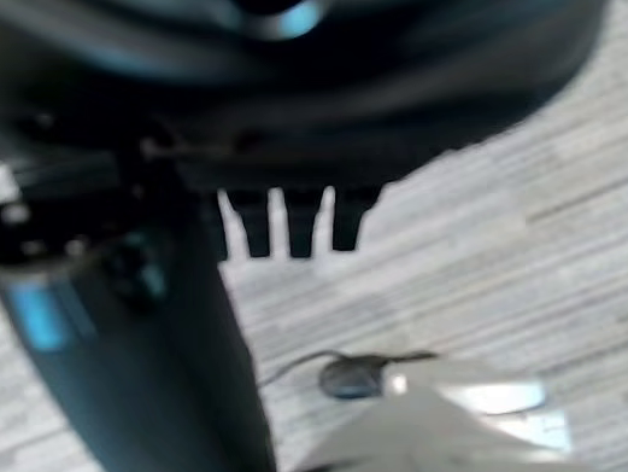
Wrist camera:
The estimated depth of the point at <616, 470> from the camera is 0.56 metres.
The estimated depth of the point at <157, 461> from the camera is 0.06 metres.
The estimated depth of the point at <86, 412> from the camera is 0.06 metres.
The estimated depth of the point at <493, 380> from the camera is 0.33 metres.
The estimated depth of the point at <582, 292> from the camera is 0.60 metres.
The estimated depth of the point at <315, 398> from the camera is 0.61 metres.
